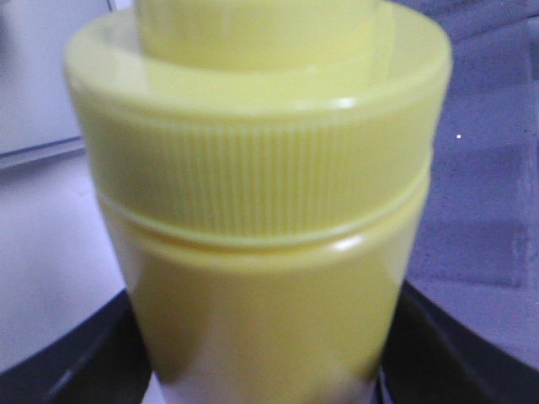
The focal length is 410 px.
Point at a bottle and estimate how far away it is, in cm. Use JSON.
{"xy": [258, 130], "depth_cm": 4.9}
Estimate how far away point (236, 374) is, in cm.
7.6
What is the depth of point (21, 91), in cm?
18.0
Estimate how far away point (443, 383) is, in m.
0.075
